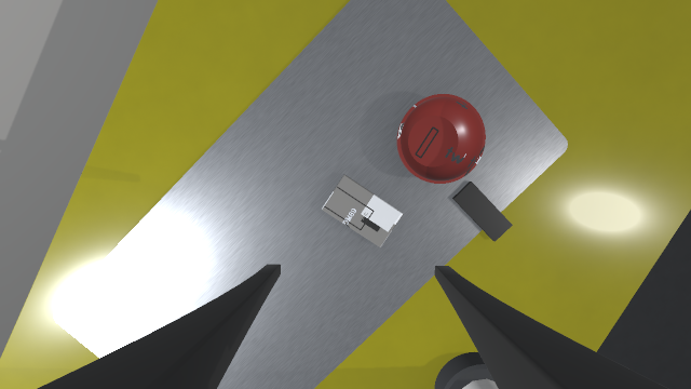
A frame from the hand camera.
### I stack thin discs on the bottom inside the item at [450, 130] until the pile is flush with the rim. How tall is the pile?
24mm.

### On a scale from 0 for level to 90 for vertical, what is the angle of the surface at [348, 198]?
0°.

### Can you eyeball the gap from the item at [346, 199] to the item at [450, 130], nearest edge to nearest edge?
39mm.

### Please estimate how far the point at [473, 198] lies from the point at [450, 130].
75mm.

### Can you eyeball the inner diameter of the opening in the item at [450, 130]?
79mm.

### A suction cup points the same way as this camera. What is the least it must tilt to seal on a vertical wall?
83°.

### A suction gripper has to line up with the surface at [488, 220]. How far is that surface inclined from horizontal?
0°.

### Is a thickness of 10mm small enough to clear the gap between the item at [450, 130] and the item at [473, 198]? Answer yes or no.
Yes.

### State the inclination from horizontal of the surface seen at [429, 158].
0°.

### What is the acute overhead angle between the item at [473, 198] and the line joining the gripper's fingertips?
45°.

